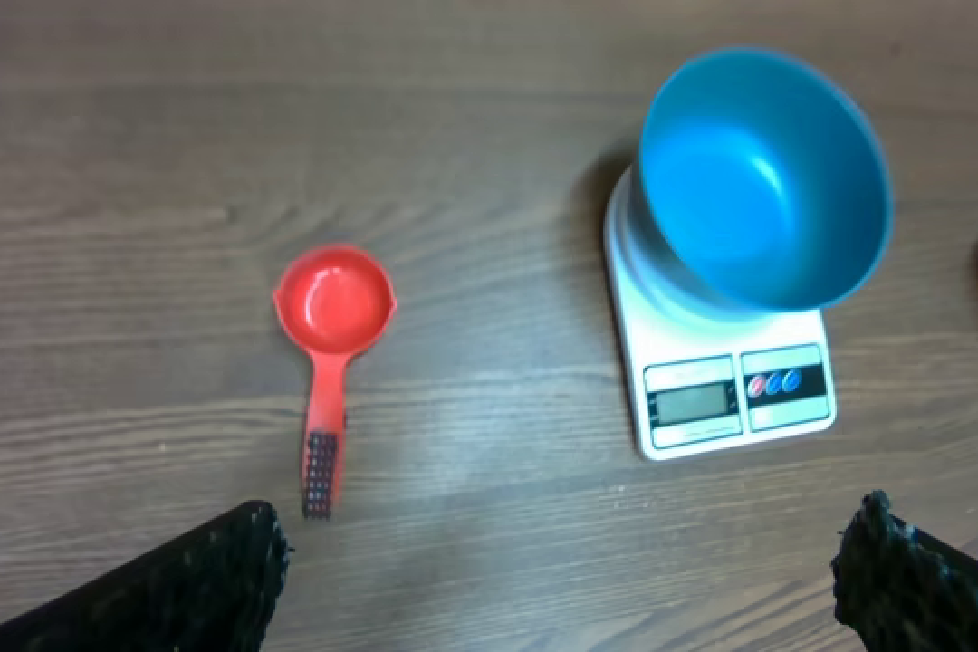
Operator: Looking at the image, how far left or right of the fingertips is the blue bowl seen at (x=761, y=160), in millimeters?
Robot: Right 133 mm
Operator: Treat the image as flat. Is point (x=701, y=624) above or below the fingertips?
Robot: Below
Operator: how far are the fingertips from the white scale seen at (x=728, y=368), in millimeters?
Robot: 327 mm
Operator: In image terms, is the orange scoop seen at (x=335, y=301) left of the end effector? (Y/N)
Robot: Y
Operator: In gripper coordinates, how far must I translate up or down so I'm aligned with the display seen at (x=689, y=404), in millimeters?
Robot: Down 147 mm
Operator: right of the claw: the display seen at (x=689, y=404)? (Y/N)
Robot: Y
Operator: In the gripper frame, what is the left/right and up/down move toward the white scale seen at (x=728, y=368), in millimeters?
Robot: Right 107 mm, then down 131 mm
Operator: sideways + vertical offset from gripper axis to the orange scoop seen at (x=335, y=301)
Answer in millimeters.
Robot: Left 143 mm, then down 70 mm
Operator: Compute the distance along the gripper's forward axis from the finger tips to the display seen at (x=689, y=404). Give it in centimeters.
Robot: 26.0 cm
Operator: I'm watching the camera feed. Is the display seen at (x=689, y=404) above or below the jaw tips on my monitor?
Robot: Above
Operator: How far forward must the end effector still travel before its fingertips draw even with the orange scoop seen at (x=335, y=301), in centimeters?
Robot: 25.4 cm
